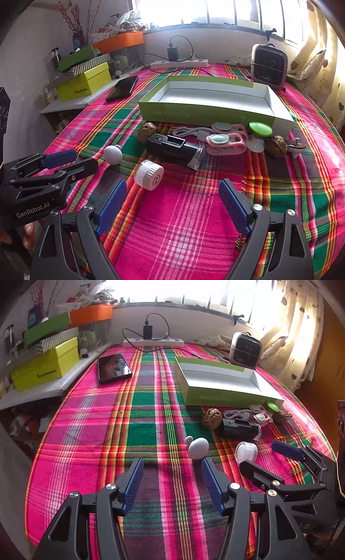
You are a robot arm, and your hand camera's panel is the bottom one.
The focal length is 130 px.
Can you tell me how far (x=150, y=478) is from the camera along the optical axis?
12.8 centimetres

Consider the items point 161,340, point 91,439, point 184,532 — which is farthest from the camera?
point 161,340

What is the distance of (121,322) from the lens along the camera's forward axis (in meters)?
0.481

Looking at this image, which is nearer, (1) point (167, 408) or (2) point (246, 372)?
(1) point (167, 408)

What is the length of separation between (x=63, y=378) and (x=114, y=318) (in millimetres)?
451

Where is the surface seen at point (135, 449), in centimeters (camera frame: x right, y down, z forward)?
(-4.3, 2.7, 14.9)

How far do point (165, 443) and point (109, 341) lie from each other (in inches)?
26.80

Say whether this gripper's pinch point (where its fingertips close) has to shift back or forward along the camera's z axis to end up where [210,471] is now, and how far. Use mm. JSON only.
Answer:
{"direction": "back", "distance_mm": 37}

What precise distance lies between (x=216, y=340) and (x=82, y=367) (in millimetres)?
612

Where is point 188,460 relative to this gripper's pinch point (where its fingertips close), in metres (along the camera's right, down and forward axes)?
(0.018, 0.004, 0.016)

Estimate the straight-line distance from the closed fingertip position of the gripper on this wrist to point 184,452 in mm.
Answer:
28

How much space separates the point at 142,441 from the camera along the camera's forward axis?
0.158 m

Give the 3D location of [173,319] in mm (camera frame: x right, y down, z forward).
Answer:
(6, -537, 509)

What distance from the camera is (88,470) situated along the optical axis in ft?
0.400

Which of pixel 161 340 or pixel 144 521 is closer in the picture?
pixel 144 521

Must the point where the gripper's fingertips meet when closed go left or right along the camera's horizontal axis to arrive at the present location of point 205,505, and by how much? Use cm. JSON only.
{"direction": "right", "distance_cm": 3.3}

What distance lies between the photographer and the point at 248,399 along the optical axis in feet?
0.678

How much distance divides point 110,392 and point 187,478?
19.3 centimetres

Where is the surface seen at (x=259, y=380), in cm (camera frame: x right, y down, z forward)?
(24.1, -12.7, 29.4)

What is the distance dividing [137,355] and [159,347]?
13.5cm

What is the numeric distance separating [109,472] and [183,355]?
40.7 centimetres

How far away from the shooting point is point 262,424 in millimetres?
195

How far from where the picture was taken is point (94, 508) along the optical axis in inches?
2.37

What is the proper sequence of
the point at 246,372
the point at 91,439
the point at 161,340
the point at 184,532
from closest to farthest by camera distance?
the point at 184,532 → the point at 91,439 → the point at 246,372 → the point at 161,340

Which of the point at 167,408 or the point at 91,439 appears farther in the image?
the point at 167,408

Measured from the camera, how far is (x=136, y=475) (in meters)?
0.095

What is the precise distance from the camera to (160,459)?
0.142m
